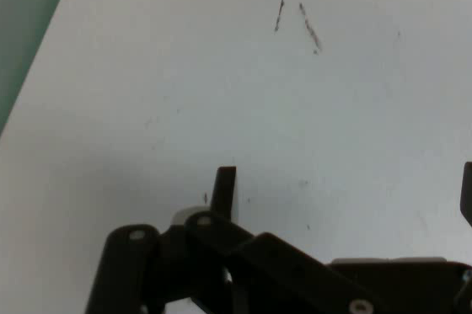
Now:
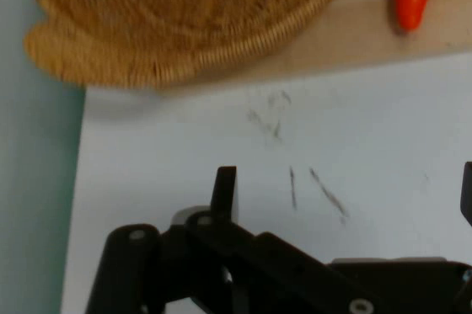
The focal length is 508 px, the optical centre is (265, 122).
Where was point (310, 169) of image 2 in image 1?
[299, 3]
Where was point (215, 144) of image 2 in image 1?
out of view
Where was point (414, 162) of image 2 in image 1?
[394, 18]
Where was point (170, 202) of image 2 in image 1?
[165, 0]
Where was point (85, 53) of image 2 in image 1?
out of view
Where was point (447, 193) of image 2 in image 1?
[415, 48]
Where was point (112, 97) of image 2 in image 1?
out of view
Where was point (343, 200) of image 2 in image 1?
[323, 34]
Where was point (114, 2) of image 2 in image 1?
out of view
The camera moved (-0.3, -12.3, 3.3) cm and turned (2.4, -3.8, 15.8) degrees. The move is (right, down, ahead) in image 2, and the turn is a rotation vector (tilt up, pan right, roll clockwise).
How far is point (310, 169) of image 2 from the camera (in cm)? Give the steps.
In image 1: (299, 3)
Lens distortion: small
With the camera's turn undone = (299, 3) rotated by (-2.4, 3.8, -15.8) degrees = (301, 15)
Parallax in y = 15 − 169 = -154 px
Pixels from centre = 15 − 122 = -107 px
Depth = (focal length × move down − pixels from centre × move ahead) ÷ parallax = (508 × (-12.3) − (-107) × 3.3) ÷ (-154) = (-6248.4 − (-353.1)) ÷ (-154) = -5895.3 ÷ (-154) = 38.3 cm
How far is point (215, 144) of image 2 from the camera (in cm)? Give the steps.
In image 1: out of view, so can't triangulate
Depth by eye ≈ 40.0 cm
